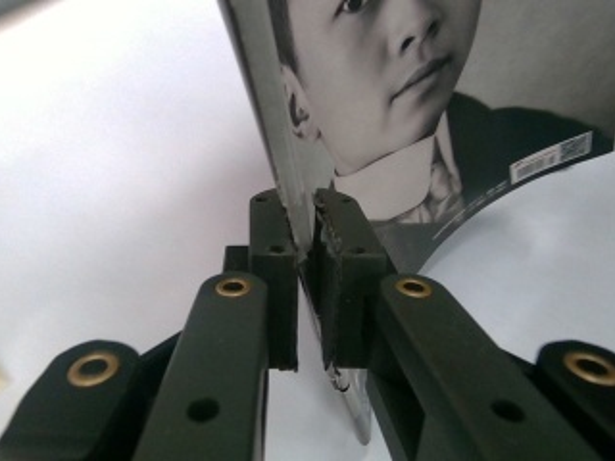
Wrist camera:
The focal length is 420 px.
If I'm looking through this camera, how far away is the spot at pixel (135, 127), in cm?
The spot at pixel (135, 127) sits about 26.8 cm away.
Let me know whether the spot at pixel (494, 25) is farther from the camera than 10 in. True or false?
False
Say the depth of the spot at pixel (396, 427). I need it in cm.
7.1 cm, roughly.
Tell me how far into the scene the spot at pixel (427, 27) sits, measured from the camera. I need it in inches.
Depth: 4.8 in.
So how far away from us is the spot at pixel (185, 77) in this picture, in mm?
The camera is 298 mm from the spot at pixel (185, 77).
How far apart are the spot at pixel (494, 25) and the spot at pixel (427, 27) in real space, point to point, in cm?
3.2 cm
